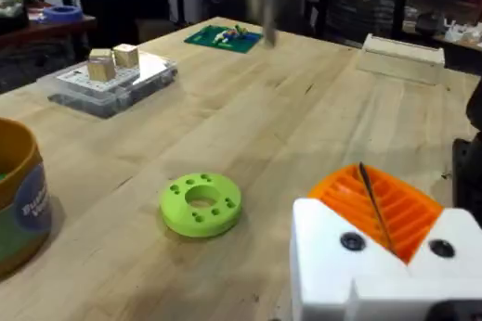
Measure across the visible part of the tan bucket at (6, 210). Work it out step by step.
Actual size ≈ 13.4 cm
Edges: (18, 122), (18, 267)
Size in pixels = 267 - 122 = 145 px
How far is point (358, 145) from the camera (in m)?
0.533
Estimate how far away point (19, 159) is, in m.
0.341
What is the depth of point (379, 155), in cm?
51.4
